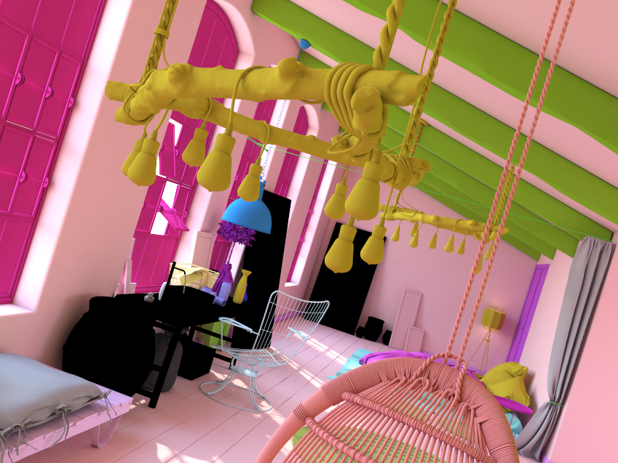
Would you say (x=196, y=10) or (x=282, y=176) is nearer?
(x=196, y=10)

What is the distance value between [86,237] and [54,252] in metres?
0.37

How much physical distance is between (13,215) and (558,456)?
6.35m

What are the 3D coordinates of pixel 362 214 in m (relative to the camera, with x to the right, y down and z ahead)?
(0.15, -0.05, 1.86)

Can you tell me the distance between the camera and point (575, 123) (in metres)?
4.05

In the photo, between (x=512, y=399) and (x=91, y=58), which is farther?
(x=512, y=399)

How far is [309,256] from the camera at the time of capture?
13.4m

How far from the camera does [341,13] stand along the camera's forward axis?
5.94 meters

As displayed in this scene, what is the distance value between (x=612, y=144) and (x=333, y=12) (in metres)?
3.05

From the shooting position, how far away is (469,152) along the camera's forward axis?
814 centimetres

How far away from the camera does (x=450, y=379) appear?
1780 millimetres

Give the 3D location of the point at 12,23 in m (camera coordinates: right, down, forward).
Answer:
(-1.77, -1.24, 3.93)

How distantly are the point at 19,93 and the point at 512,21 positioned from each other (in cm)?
312

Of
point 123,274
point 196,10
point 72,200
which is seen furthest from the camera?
point 123,274

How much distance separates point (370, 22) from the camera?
5.66 meters

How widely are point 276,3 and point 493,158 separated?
10.6 ft

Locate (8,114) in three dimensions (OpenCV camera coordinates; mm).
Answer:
(-1886, -735, 4128)

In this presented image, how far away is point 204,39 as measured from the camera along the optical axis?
6.40 metres

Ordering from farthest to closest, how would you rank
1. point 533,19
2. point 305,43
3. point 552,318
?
point 552,318 → point 305,43 → point 533,19

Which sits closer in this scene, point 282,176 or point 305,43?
point 305,43

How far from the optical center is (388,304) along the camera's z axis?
45.5 ft

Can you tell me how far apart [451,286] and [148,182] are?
39.1 ft

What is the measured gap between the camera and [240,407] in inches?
248
